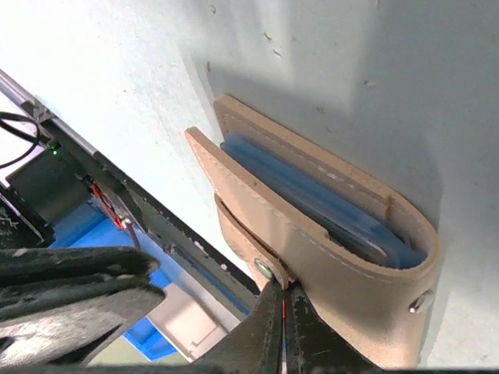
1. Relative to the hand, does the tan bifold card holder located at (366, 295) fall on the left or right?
right
